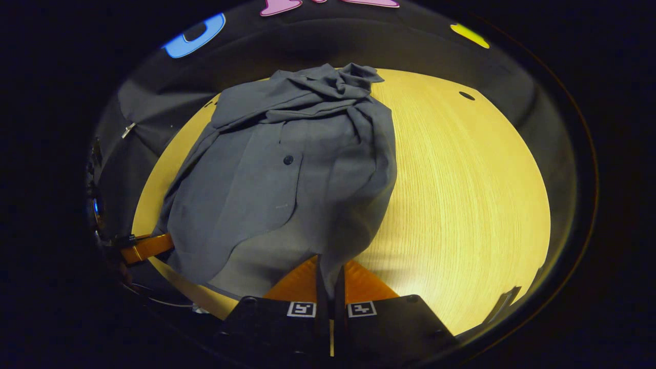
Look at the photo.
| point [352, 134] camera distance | 22.2 centimeters |
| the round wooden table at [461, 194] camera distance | 16.0 centimeters |
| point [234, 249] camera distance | 15.6 centimeters |
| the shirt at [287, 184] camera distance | 19.2 centimeters |
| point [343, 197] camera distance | 17.5 centimeters |
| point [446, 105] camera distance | 25.2 centimeters |
